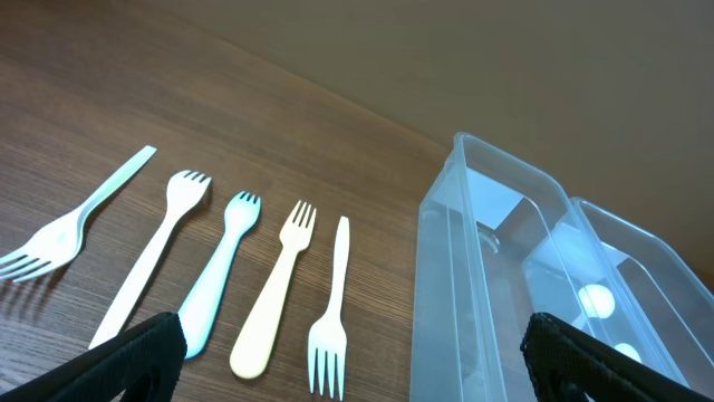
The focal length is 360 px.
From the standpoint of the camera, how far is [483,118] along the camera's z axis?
57.2 centimetres

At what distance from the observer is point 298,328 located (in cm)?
25.0

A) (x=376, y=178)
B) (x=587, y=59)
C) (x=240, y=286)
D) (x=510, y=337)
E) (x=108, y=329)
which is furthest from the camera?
(x=587, y=59)

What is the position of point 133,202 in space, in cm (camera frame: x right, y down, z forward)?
(-16.8, 0.1, 26.9)

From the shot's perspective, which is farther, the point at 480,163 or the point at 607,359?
the point at 480,163

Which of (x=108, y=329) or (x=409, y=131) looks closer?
(x=108, y=329)

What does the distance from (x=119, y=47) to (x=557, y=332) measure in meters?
0.513

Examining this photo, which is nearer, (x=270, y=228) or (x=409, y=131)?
(x=270, y=228)

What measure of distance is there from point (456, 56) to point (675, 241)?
1.746 feet

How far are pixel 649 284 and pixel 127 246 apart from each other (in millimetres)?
497

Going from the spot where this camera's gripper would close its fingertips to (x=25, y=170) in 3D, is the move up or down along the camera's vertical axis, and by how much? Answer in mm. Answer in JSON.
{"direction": "up", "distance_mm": 56}

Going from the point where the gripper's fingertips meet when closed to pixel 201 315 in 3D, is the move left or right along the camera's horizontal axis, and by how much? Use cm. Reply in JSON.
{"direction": "left", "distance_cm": 9.6}

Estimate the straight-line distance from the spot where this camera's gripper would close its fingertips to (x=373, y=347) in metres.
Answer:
0.183

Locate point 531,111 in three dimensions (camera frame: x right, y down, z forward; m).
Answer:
(0.268, -0.139, 0.553)

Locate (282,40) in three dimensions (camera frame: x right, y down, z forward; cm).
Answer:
(-11.3, -24.4, 54.8)

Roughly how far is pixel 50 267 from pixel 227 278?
3.91 inches

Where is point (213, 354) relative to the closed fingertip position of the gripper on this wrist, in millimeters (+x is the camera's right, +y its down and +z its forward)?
(-85, 57, 119)

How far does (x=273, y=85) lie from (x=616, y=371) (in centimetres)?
51.7

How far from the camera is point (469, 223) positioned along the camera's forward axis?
255 millimetres

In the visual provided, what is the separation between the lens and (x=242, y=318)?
9.38 inches

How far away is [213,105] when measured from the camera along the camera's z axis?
1.346ft

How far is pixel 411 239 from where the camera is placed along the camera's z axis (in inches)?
14.88

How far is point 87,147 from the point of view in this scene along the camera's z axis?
0.290 m

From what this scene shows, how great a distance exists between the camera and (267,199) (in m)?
0.333

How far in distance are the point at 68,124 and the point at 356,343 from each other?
295 millimetres

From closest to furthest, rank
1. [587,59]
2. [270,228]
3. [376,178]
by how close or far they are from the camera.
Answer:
1. [270,228]
2. [376,178]
3. [587,59]

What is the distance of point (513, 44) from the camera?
50.4cm
